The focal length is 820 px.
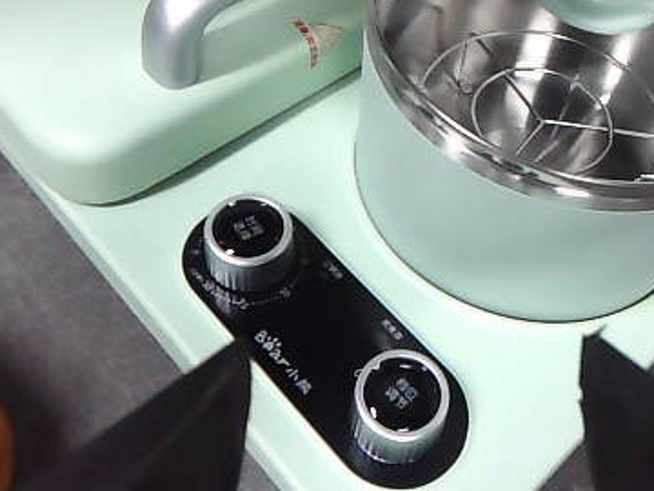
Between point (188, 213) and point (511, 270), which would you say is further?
point (188, 213)

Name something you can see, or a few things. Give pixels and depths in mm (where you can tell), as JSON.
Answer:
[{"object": "dials", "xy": [249, 242], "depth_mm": 314}, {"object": "wire rack", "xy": [554, 115]}]

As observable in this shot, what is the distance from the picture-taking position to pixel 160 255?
0.332 metres

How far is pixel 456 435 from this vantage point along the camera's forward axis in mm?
296

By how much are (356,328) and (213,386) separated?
21.2cm

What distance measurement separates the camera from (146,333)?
1.233 feet

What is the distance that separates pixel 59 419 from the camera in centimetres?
35.5

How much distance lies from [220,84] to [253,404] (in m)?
0.128

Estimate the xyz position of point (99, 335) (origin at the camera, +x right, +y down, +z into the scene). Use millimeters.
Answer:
(-98, 38, 375)

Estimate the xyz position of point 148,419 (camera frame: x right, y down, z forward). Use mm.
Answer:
(-20, 20, 100)

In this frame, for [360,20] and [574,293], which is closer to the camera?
[574,293]

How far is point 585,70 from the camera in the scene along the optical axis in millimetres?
347

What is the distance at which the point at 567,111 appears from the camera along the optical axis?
34.9cm

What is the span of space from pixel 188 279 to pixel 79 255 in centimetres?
9.4

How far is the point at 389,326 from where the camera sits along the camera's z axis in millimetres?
318

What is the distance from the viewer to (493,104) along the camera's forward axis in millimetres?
352

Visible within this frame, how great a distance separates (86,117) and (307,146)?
9.3 centimetres

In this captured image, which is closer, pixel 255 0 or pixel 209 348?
pixel 209 348
